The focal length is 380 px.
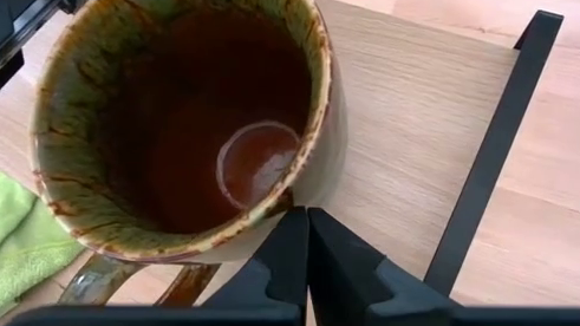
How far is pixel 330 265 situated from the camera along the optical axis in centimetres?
7.8

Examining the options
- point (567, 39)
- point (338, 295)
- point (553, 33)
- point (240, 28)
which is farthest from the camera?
point (567, 39)

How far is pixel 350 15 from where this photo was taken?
0.777ft

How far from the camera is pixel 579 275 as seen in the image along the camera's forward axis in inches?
11.84

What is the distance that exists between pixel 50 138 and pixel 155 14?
59 millimetres

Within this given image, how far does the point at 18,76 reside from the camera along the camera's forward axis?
0.313 metres

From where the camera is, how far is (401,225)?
198mm

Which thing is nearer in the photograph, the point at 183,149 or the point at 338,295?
the point at 338,295

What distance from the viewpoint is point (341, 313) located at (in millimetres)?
71

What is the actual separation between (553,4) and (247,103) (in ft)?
1.109

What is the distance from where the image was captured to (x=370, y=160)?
0.209 metres

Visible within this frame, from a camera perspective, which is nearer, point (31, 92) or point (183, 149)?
point (183, 149)

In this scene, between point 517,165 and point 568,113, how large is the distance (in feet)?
0.207

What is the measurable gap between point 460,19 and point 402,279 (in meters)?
0.378

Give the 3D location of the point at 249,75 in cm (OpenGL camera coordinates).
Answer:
(-1.8, 4.0, -17.3)

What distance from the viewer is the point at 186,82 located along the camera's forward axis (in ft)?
0.561

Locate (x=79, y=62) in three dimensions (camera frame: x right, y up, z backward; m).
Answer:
(-0.075, 0.036, -0.133)

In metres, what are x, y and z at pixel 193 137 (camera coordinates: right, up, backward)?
(-0.047, 0.012, -0.185)

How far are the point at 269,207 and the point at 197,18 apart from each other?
0.295ft

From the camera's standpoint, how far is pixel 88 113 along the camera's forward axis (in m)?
0.141

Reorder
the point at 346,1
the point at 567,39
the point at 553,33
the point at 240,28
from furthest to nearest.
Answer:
the point at 346,1, the point at 567,39, the point at 553,33, the point at 240,28

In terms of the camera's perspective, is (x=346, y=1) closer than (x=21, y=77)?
No
